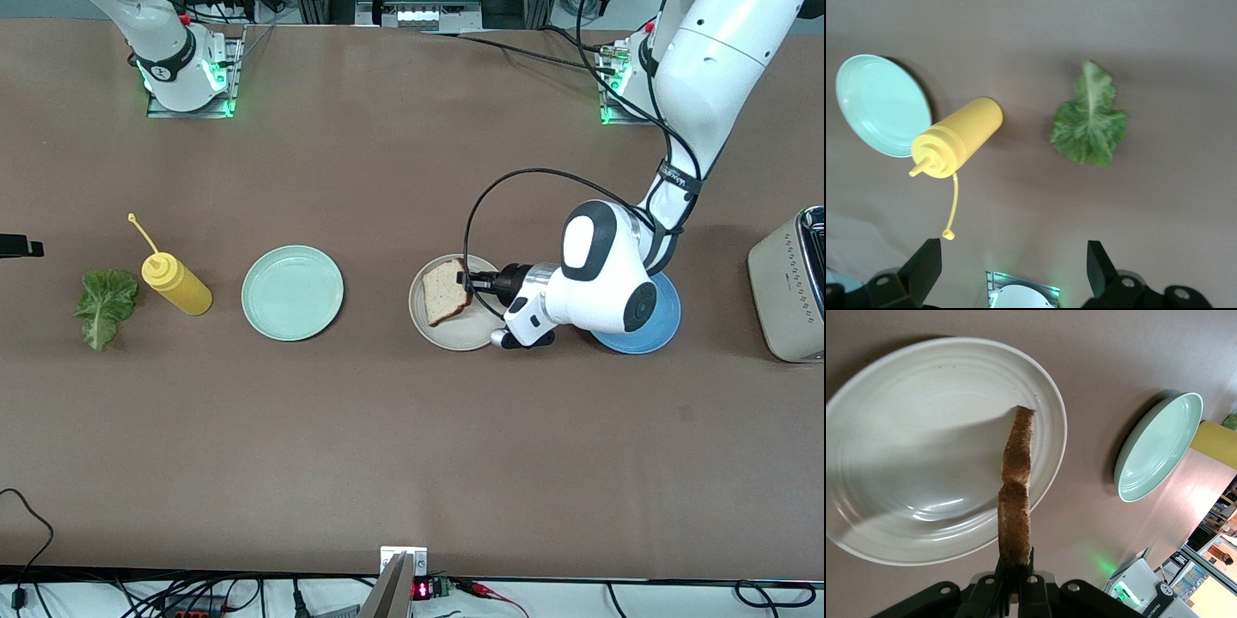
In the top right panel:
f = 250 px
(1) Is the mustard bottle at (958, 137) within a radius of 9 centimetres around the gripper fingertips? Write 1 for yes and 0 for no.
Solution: 0
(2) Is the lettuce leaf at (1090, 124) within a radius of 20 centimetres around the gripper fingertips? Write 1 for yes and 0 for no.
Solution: 0
